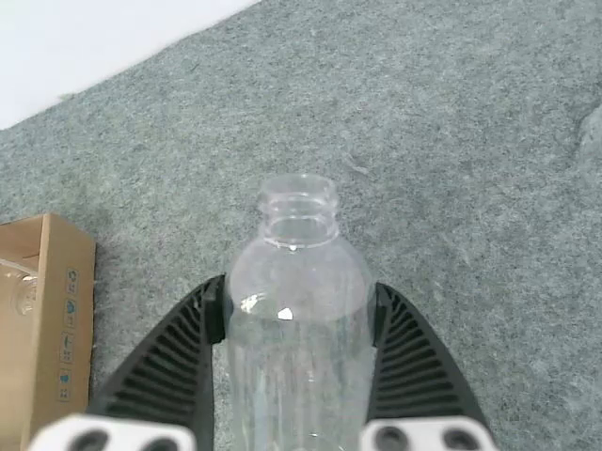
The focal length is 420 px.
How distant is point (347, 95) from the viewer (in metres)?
0.403

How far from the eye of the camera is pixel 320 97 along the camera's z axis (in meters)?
0.407

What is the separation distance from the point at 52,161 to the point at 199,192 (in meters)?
0.164

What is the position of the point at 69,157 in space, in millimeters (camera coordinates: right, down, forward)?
(-235, -68, 416)

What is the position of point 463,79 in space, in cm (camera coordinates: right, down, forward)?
(14.0, -13.6, 39.2)

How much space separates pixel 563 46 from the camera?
1.288 feet

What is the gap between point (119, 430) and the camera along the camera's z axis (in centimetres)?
7.5

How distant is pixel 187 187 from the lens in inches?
14.89

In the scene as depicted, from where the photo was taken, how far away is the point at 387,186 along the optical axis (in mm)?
350

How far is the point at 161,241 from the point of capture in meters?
0.356

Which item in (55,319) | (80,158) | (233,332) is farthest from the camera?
(80,158)

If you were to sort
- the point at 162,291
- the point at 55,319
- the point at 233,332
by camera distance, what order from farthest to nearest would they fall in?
the point at 162,291
the point at 55,319
the point at 233,332

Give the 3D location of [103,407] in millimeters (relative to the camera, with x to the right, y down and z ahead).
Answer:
(-40, 35, 82)

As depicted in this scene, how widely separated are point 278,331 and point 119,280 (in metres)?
0.260

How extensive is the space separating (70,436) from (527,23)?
48.1 centimetres

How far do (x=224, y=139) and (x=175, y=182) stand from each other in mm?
61

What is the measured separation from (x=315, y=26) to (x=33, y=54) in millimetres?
276

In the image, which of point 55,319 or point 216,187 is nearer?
point 55,319

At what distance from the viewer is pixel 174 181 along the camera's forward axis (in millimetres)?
383

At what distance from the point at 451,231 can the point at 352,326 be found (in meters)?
0.218

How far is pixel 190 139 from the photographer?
1.324 feet

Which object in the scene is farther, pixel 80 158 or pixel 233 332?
pixel 80 158

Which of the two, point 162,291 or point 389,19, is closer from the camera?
point 162,291
